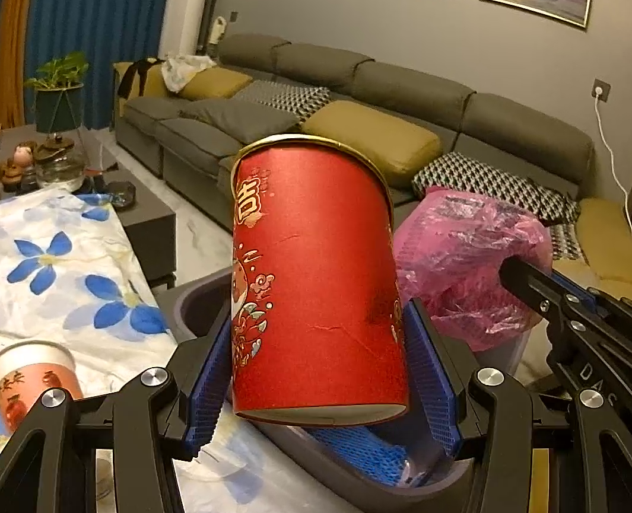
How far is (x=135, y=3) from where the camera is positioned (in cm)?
227.2

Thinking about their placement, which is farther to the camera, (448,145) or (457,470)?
(448,145)

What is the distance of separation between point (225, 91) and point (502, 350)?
220.6 centimetres

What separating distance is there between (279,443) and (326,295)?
0.167 m

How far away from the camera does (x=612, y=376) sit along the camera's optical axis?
0.078 m

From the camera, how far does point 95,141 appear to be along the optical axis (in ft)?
4.283

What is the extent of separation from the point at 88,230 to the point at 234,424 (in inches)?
12.03

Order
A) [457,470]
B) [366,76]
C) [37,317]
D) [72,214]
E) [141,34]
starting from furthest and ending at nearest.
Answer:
[141,34] → [366,76] → [72,214] → [37,317] → [457,470]

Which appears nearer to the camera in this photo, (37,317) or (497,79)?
(37,317)

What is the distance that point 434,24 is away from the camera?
1591 millimetres

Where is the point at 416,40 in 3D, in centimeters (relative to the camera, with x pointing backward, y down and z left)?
(-169.4, -119.3, -56.0)

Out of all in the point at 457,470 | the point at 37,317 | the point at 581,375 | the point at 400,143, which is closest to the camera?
the point at 581,375

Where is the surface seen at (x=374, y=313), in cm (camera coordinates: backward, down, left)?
(-9.8, 1.6, -1.6)

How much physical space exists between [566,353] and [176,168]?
1921 millimetres

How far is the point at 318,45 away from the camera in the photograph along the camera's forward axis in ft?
6.619

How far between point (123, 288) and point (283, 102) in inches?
67.69

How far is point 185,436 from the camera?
0.067 metres

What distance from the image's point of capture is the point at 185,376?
82mm

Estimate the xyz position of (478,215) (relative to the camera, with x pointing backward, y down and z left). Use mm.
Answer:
(-184, -21, -89)

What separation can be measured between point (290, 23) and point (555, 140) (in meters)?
1.953

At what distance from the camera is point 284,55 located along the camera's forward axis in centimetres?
207.2

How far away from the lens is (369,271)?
10.3 centimetres

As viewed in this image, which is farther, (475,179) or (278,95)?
(278,95)
